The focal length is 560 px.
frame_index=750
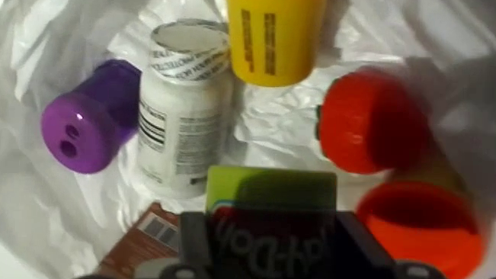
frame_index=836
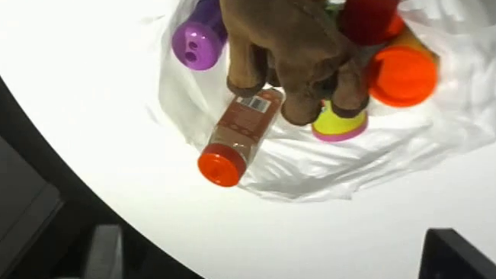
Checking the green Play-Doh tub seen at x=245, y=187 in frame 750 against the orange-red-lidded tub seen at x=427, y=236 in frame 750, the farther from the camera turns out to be the orange-red-lidded tub.
